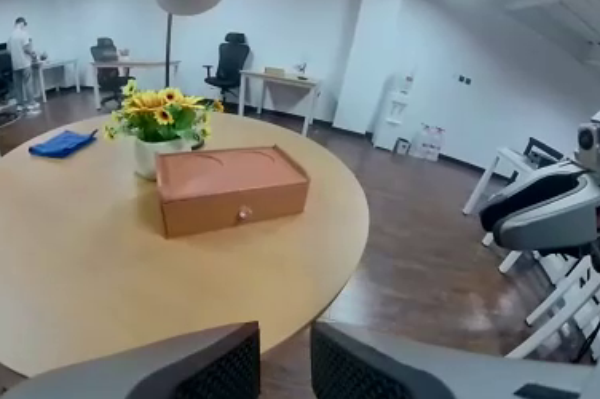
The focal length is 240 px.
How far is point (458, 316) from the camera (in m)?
1.09
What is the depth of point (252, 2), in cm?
288.4
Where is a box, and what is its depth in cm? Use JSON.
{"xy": [206, 189], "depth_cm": 33.7}
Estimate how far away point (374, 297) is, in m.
1.14
